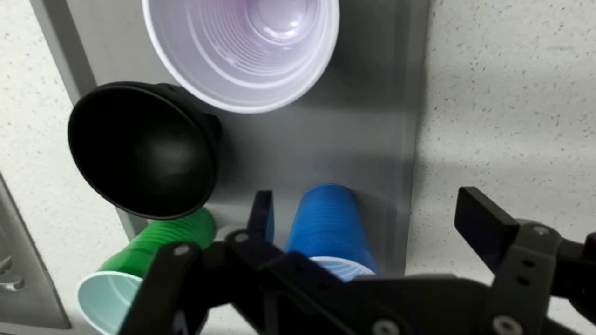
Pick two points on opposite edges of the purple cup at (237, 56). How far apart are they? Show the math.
Actual span: about 8.6 cm
Opposite edges: (159, 56), (330, 56)
Apparent span = 330 - 159 = 171 px
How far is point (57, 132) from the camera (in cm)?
34.8
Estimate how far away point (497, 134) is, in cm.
29.3
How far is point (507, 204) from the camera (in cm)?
32.5
